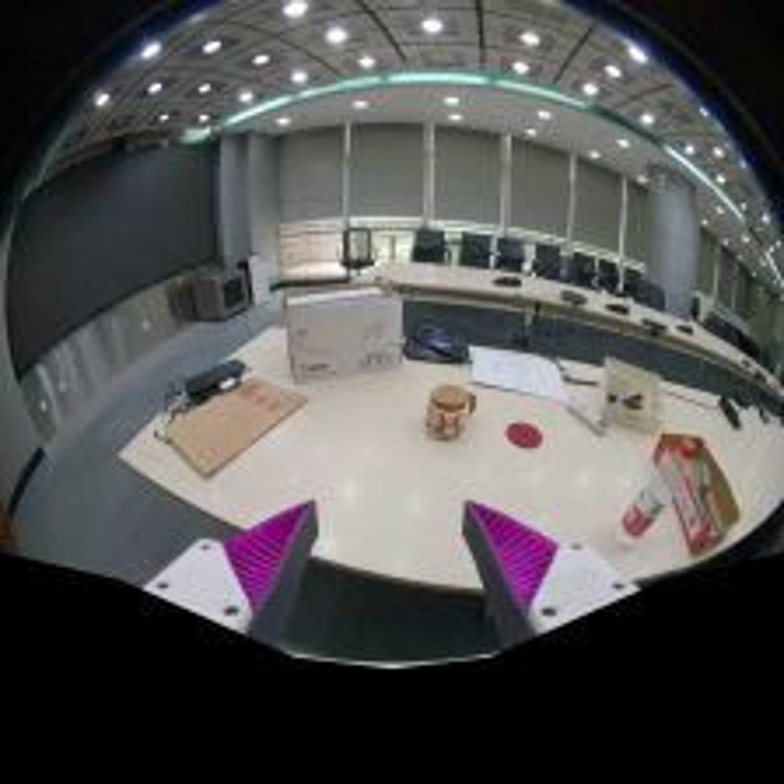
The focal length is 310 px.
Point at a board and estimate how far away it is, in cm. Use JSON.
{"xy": [232, 425], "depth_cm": 66.0}
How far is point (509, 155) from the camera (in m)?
3.815
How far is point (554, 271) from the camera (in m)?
4.425
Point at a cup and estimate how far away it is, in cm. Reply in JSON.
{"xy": [449, 411], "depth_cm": 60.5}
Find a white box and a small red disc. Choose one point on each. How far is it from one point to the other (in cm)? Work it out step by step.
White box: pixel (344, 330), depth ~ 79.0 cm
Small red disc: pixel (526, 435), depth ~ 65.6 cm
Difference across the image ~ 50.9 cm
Depth difference = 79.0 - 65.6 = 13.4 cm
Straight-line distance = sqrt(difference across the image**2 + depth difference**2) = sqrt(50.9**2 + 13.4**2) = 52.6 cm
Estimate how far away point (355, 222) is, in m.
4.723
